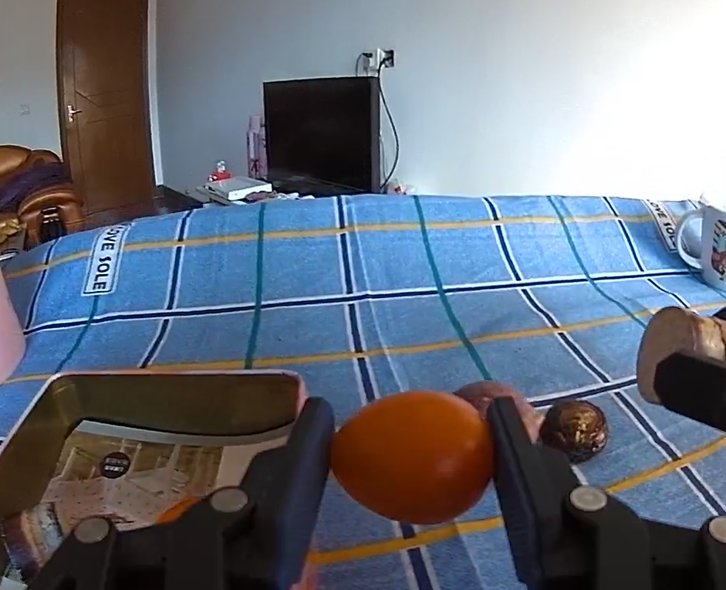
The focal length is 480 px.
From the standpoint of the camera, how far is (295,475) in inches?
3.50

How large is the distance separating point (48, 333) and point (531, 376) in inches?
15.65

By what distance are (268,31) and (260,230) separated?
2261 millimetres

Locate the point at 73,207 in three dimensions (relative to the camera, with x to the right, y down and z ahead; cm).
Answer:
(-199.7, -58.4, 276.0)

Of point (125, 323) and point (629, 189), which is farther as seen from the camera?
point (629, 189)

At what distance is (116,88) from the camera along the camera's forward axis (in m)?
3.557

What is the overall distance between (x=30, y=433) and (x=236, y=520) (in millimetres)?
194

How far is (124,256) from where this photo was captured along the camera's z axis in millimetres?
409

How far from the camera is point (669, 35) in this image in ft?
2.927

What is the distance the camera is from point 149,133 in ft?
12.948

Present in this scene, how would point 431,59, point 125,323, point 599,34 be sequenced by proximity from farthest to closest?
1. point 431,59
2. point 599,34
3. point 125,323

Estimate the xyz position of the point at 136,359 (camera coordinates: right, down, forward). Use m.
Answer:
(-0.168, 0.047, 0.320)

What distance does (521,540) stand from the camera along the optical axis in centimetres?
7.7

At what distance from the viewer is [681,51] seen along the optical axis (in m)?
0.883

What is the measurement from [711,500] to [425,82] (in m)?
1.639

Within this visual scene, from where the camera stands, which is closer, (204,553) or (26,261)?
(204,553)

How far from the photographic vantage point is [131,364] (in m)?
0.314

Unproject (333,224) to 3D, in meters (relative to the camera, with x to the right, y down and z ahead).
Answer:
(-0.028, -0.067, 0.447)

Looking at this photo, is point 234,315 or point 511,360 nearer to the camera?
point 511,360

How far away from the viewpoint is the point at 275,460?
0.310ft

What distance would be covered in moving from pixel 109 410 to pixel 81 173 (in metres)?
4.290

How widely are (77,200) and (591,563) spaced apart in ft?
11.377

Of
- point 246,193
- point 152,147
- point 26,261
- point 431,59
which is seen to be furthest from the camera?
point 152,147
